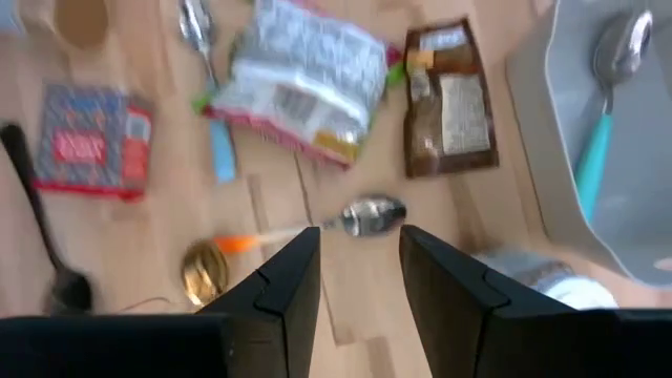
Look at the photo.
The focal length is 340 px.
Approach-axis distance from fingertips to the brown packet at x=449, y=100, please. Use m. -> 0.184 m
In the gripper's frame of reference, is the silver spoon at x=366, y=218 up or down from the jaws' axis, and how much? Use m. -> 0.064 m down
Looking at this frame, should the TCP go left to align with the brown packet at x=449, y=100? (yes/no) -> No
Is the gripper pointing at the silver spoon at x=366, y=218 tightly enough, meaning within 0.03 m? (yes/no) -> No
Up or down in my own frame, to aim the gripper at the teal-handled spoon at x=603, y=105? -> Up
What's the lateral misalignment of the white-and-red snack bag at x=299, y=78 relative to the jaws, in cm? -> 3.4 cm left
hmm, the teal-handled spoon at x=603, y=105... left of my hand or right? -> Right
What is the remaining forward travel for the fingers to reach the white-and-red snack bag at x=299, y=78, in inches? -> 5.7 in
